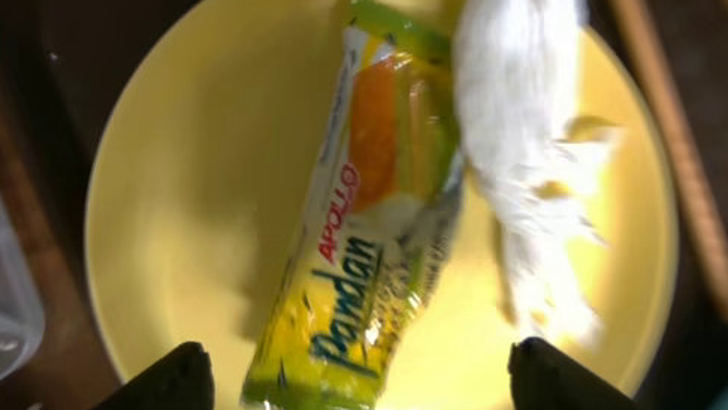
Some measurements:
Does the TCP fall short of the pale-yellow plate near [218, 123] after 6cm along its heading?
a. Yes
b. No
a
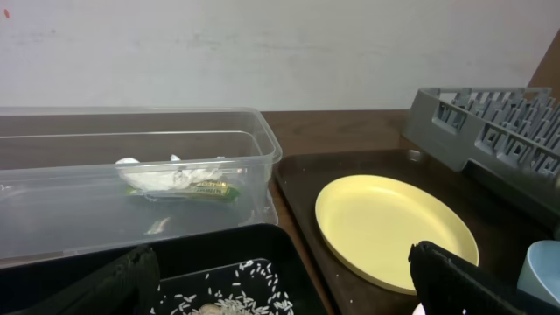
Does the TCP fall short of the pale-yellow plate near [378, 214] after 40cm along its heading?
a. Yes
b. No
b
